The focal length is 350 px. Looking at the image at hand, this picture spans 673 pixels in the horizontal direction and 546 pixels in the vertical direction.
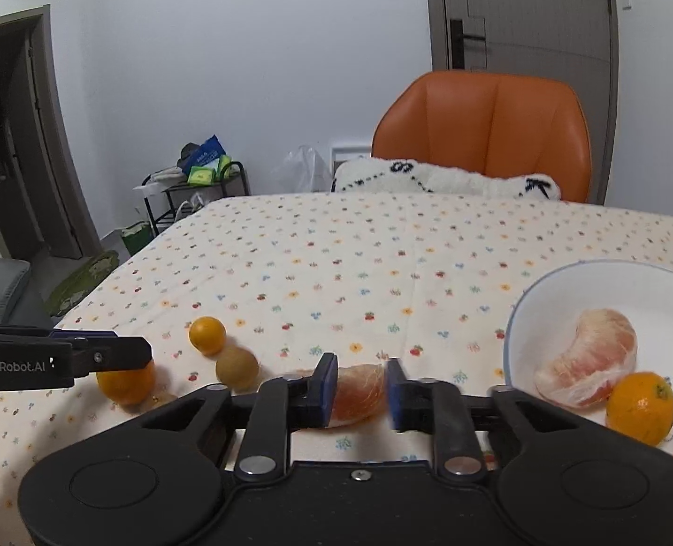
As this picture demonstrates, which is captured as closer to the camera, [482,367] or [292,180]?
[482,367]

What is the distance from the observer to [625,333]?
0.476ft

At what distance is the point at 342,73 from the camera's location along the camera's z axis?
1.433m

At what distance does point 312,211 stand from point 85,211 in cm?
251.3

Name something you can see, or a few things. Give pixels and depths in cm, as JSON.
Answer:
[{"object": "pomelo segment", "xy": [591, 361], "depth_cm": 13.8}, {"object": "white bowl", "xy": [530, 300], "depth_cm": 17.0}]

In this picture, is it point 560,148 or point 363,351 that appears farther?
point 560,148

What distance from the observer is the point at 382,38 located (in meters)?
1.295

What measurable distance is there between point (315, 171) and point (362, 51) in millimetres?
606

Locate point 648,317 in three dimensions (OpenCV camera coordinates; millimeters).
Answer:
(208, 29, 164)

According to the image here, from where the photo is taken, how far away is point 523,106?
0.571 metres

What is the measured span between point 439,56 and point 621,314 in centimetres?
148.6

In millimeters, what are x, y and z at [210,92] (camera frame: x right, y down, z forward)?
(-694, -972, 1621)

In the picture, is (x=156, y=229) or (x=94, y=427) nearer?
(x=94, y=427)

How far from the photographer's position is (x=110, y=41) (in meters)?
1.518

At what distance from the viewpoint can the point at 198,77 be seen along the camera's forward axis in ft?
5.182

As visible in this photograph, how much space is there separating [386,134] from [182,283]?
1.908 feet

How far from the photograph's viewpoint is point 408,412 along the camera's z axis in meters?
0.092

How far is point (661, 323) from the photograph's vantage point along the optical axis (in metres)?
0.157
